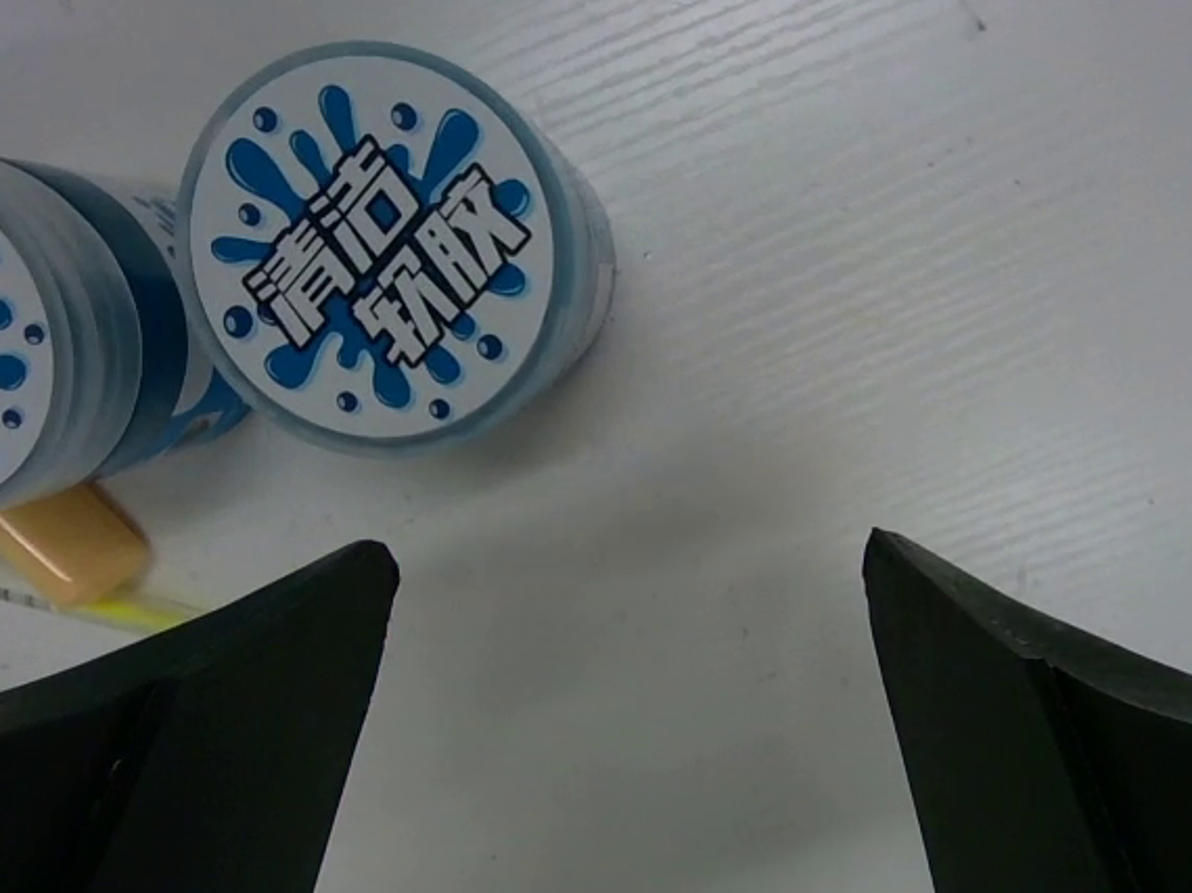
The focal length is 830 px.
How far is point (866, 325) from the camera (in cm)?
19.6
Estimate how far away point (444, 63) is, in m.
0.122
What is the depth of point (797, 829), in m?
0.223
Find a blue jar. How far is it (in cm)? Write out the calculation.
Location: (398, 270)
Edge pixels: (227, 100), (528, 400)
Size in the image = √((528 - 227)² + (400 - 100)²) = 425 px
Real size ≈ 6.4 cm
Depth = focal length × real size / size in the image = 830 × 6.4 / 425 = 12.5 cm
